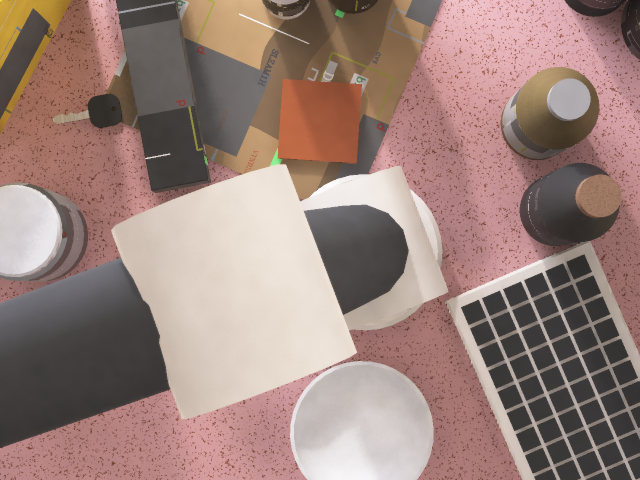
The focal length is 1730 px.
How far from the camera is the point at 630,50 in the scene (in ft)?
4.720

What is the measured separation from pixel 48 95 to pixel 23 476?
319 millimetres

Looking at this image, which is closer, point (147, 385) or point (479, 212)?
point (147, 385)

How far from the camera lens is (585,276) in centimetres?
142.7

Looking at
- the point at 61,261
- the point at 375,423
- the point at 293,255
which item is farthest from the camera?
the point at 375,423

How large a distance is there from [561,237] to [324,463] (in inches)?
11.25

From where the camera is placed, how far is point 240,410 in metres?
1.438

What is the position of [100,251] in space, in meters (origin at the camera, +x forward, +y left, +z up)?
(1.442, 0.183, -0.010)

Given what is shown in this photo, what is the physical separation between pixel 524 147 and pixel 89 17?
14.96 inches

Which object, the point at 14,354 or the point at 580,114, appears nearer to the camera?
the point at 14,354

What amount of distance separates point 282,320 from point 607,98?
663 mm

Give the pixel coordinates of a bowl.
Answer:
[361,425]

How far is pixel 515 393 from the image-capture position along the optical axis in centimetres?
142.2

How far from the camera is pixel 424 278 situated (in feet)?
4.298

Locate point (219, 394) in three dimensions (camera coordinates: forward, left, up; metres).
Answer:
(0.857, 0.050, -0.077)

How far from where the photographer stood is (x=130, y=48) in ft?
4.611

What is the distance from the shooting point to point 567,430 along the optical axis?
1421 mm

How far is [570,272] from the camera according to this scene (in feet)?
4.684
